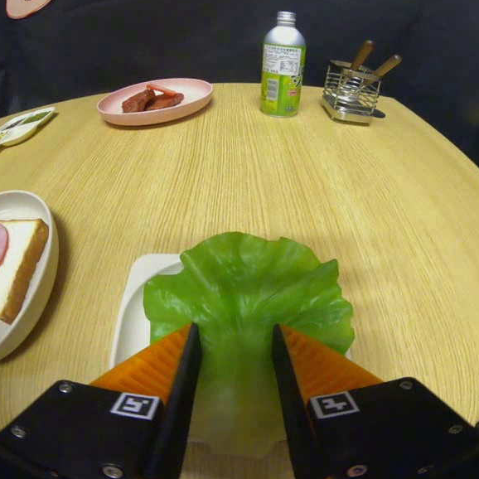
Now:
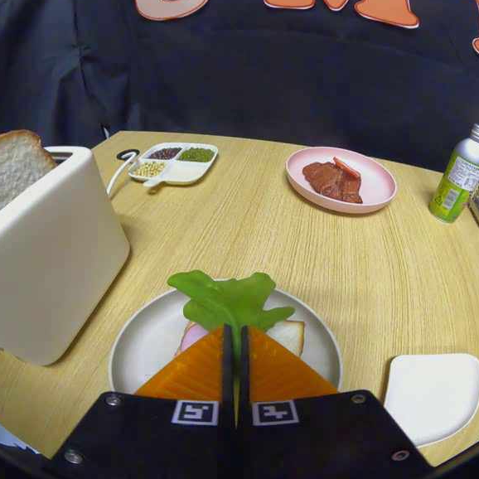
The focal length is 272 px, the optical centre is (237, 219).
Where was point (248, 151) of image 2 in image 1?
[85, 104]
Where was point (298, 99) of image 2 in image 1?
[137, 49]
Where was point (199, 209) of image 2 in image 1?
[20, 157]
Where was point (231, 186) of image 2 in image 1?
[55, 132]
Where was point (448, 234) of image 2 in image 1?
[280, 127]
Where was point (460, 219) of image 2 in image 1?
[303, 114]
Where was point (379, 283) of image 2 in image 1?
[157, 178]
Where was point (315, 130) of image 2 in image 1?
[158, 74]
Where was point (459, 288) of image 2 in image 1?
[283, 173]
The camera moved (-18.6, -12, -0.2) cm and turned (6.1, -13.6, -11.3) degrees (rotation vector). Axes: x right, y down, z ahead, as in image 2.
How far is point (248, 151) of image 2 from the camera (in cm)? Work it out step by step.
Same point in image 1: (85, 104)
Lens distortion: too large to triangulate
Depth ≈ 60.7 cm
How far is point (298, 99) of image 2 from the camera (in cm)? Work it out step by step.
Same point in image 1: (137, 49)
Lens distortion: too large to triangulate
Depth ≈ 63.7 cm
